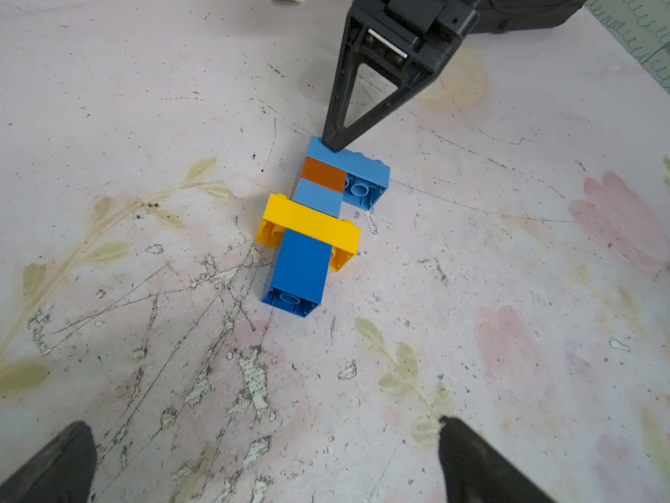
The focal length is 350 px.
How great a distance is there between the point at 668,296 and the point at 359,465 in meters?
0.327

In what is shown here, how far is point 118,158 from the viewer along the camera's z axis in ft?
0.742

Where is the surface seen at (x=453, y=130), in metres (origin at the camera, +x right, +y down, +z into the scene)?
(0.110, -0.110, 0.367)

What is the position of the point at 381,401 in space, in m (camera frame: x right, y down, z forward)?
(0.026, 0.088, 0.235)

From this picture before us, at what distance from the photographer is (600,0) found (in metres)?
0.650

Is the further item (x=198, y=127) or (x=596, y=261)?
(x=596, y=261)

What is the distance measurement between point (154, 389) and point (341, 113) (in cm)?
20.4

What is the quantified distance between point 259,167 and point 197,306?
113 mm

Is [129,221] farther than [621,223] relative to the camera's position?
No

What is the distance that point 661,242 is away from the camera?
407mm

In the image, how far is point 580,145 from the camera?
43.0cm

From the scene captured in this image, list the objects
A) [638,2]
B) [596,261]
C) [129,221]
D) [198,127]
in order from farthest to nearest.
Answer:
1. [638,2]
2. [596,261]
3. [198,127]
4. [129,221]

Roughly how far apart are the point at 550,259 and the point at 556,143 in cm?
14.1

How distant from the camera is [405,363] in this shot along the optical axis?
0.825 feet

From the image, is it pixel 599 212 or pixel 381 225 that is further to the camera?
pixel 599 212

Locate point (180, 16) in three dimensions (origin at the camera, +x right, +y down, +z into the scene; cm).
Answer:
(-14.3, -20.5, 30.0)

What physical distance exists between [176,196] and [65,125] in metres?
0.096

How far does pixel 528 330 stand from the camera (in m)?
0.302

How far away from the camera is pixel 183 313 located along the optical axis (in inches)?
8.09

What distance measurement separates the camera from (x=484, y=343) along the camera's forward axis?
0.282 meters

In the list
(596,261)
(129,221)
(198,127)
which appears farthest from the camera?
(596,261)

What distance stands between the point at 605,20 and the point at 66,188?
0.811m

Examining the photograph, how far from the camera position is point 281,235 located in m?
0.228
